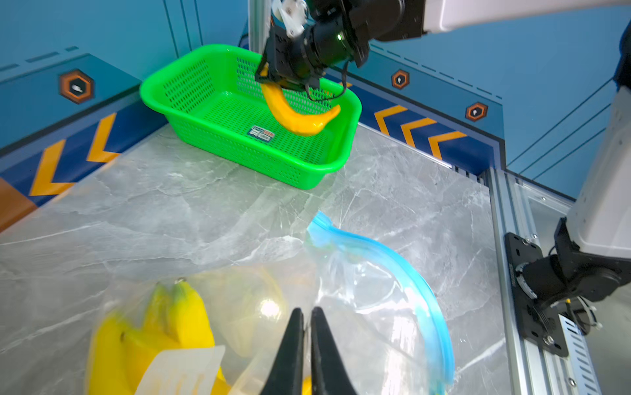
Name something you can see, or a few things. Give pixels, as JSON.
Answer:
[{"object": "zip-top bag", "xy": [375, 290]}]

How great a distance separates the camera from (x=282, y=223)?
38.1cm

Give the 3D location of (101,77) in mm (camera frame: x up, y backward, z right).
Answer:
(170, -347, -327)

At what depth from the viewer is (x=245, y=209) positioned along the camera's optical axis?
38.3 cm

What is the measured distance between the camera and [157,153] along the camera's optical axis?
41.3 cm

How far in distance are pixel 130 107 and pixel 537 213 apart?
0.915 meters

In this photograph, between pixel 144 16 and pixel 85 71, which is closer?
pixel 85 71

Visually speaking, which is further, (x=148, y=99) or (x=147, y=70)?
(x=147, y=70)

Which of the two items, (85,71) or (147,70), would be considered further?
(147,70)

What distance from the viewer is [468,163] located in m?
0.625

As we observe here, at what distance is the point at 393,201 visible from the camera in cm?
46.1

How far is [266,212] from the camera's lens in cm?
38.9

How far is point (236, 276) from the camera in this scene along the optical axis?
1.041 feet

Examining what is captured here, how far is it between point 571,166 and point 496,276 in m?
0.374

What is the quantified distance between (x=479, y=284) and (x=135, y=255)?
21.82 inches

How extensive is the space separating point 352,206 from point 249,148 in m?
0.217

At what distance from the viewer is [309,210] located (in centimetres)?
40.9

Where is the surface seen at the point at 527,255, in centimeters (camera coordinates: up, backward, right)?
(-11.5, -43.7, 43.3)
